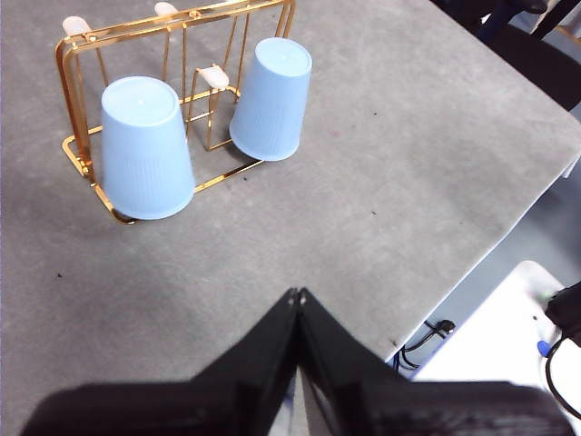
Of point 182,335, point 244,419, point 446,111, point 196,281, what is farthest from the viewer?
point 446,111

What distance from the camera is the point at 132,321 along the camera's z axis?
1.233 feet

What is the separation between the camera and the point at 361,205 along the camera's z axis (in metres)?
0.520

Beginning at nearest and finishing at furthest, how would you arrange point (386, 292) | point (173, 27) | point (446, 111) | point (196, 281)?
point (173, 27) → point (196, 281) → point (386, 292) → point (446, 111)

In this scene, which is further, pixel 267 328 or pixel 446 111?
pixel 446 111

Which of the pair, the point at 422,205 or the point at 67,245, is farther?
the point at 422,205

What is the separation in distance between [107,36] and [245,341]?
31.3 cm

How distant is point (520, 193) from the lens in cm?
60.7

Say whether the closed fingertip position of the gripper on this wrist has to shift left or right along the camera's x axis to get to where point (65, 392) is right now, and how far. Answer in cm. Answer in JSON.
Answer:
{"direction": "left", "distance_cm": 3.1}

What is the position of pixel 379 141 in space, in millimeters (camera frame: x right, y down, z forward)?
(119, -111, 593)

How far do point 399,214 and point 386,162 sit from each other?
0.087m

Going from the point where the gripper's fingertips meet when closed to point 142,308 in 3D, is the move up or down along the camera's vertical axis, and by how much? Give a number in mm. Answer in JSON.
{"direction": "down", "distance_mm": 57}

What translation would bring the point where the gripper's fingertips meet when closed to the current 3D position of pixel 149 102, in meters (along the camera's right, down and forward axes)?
(-0.115, -0.118, 0.190)

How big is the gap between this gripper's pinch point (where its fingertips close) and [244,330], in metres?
0.281

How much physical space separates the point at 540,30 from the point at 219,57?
4.953ft

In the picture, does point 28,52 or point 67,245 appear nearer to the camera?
point 67,245

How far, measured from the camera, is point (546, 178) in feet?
2.104

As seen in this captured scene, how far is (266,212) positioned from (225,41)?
1.007 ft

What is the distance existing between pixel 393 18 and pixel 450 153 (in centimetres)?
33.2

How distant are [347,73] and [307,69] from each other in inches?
10.76

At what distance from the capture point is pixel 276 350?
91 millimetres

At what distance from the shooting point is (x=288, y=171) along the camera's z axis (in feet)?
1.701

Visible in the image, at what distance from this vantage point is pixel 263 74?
0.398 metres

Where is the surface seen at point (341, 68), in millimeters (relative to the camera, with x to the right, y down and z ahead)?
(71, -240, 661)

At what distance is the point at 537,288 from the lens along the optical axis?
1.708 ft

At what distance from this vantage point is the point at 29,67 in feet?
1.638

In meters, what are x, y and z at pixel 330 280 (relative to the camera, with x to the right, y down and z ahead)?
(0.037, 0.068, 0.451)
